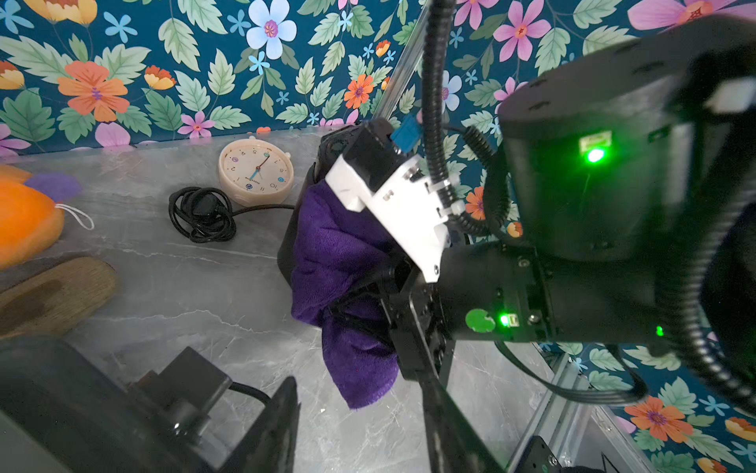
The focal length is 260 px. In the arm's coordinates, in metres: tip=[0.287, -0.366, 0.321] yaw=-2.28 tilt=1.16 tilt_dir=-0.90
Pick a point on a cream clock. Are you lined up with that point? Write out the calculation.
Cream clock: pixel (255, 172)
Going straight down, the gripper lands at: (265, 433)
Offset right in the picture ≈ -0.099 m
Offset up in the picture ≈ 0.354 m
Picture right, in the arm's axes = (cos(yaw), sin(yaw)) = (cos(-2.28), sin(-2.28)) = (-0.651, -0.759)
Picture up, in the arm's axes = (-sin(yaw), cos(yaw)) = (0.759, -0.651)
Move = offset right × picture right + offset up × picture up = -0.099 × (-0.651, -0.759) + 0.354 × (0.759, -0.651) = (0.333, -0.155) m
Goal = tip + move = (0.287, -0.366) + (0.333, -0.155) = (0.620, -0.521) m
Length of the move = √(0.333² + (-0.155)²) = 0.367 m
Lined up (within 0.02 m)? 0.367 ≥ 0.02, so no
